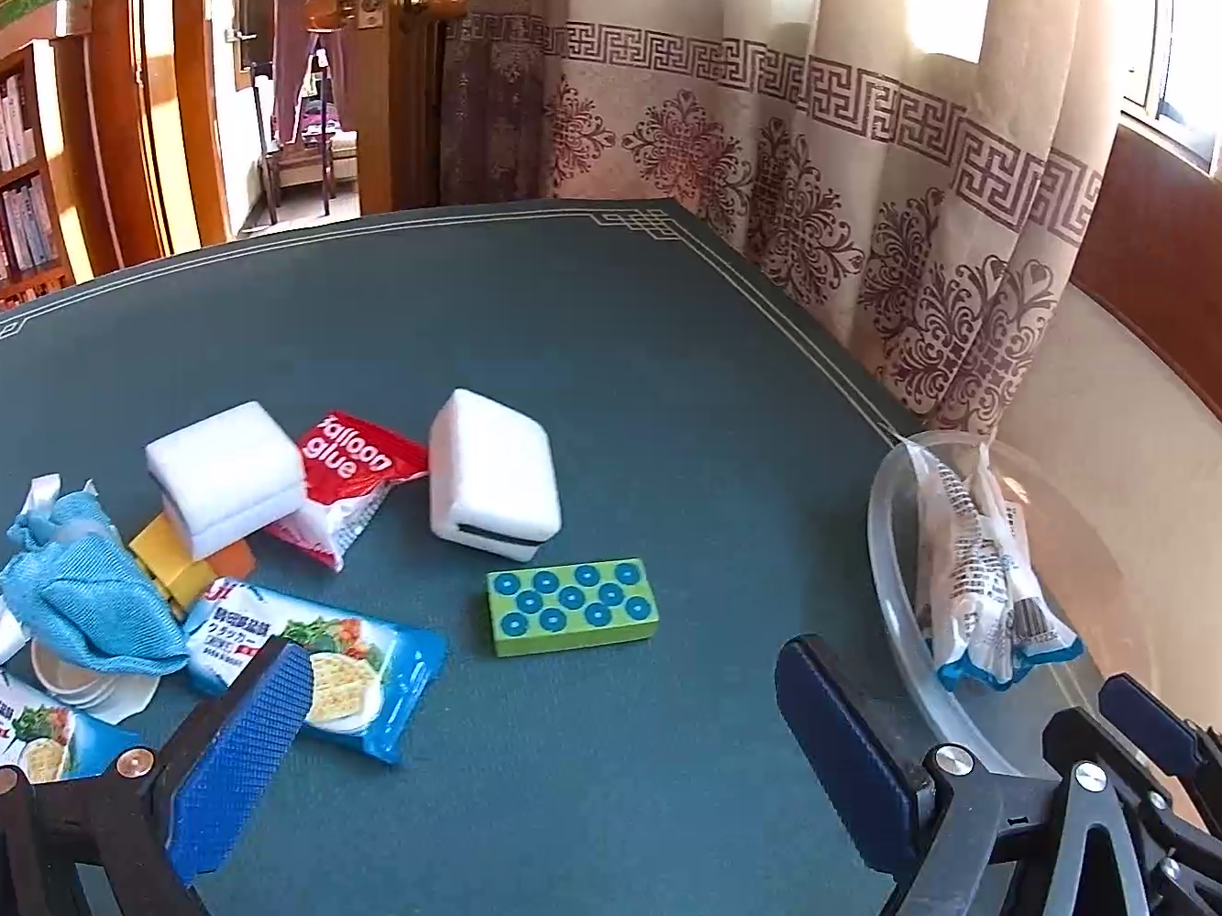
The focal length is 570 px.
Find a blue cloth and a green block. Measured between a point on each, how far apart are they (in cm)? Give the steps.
Blue cloth: pixel (77, 591), depth ≈ 12.5 cm
Green block: pixel (555, 608), depth ≈ 20.1 cm
Offset in the image plane ≈ 14.7 cm
Depth offset = 20.1 - 12.5 = 7.6 cm
Distance = √(offset in the image plane² + depth offset²) = √(14.7² + 7.6²) = 16.5 cm
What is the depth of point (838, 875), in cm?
14.4
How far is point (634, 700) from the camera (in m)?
0.194
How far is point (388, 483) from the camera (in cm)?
23.0
